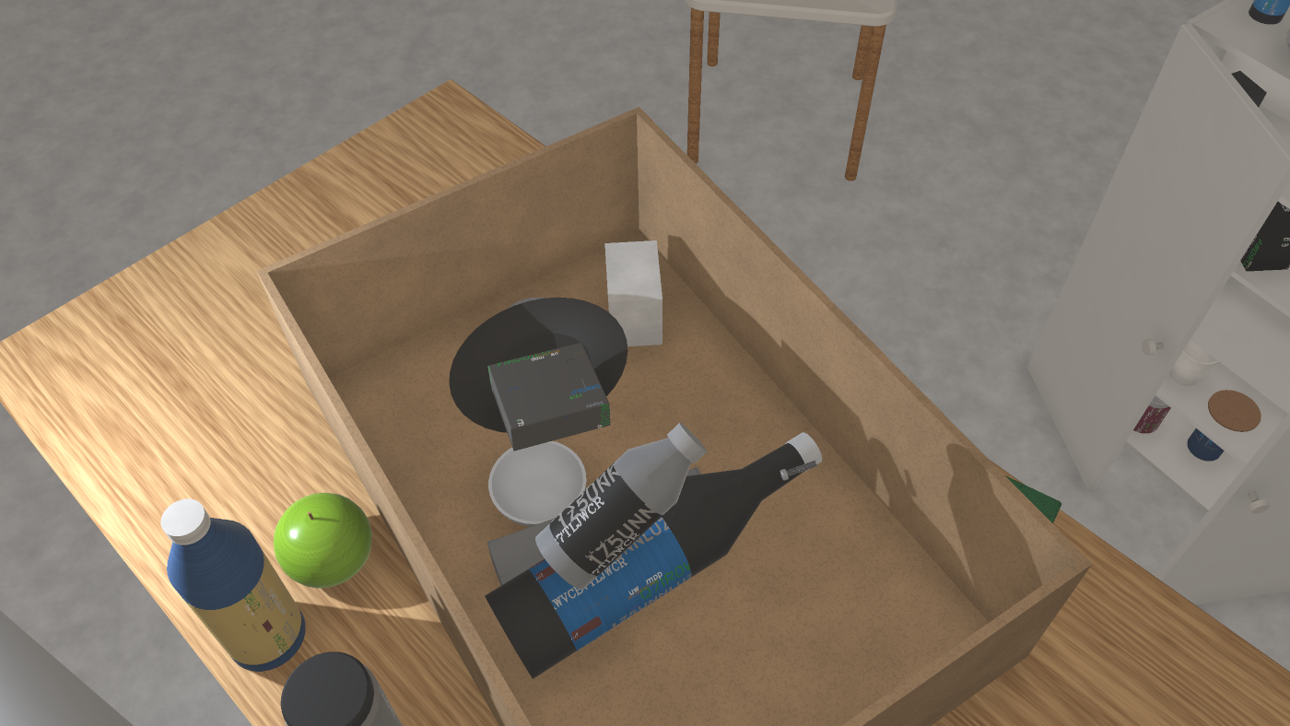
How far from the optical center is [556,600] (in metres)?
0.834

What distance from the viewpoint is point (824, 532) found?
0.973 metres

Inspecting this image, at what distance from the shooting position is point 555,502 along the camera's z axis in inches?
38.98

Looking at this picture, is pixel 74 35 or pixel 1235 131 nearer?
pixel 1235 131

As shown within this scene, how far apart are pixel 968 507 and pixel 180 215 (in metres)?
2.181

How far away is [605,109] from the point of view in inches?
107.47

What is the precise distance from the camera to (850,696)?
0.882 meters

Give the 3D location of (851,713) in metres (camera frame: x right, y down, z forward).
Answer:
(0.168, 0.284, 0.873)

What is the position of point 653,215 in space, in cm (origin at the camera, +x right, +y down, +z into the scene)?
(0.9, -15.8, 114.7)

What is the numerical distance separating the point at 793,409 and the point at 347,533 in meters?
0.434

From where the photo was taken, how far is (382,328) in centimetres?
107.8

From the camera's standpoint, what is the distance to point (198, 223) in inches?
98.42

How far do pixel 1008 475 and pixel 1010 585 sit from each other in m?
0.171

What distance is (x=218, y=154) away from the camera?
264.3 centimetres

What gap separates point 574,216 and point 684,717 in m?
0.518

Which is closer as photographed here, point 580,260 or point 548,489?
point 548,489

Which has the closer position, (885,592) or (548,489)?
(885,592)
